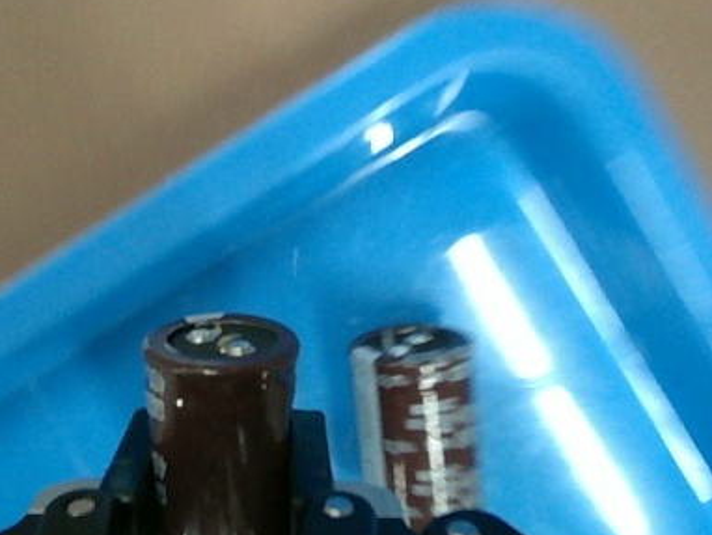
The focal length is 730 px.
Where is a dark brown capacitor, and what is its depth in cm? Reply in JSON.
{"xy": [219, 422], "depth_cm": 12.9}
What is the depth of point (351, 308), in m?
0.193
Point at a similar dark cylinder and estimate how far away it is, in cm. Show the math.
Pixel: (416, 422)
Opposite edges: (360, 431), (475, 422)
Apparent size = √((475 − 360)² + (431 − 422)²) = 115 px
Actual size ≈ 2.7 cm
Depth = focal length × actual size ÷ apparent size = 730 × 2.7 ÷ 115 = 17.1 cm
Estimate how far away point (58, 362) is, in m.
0.197
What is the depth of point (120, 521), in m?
0.123
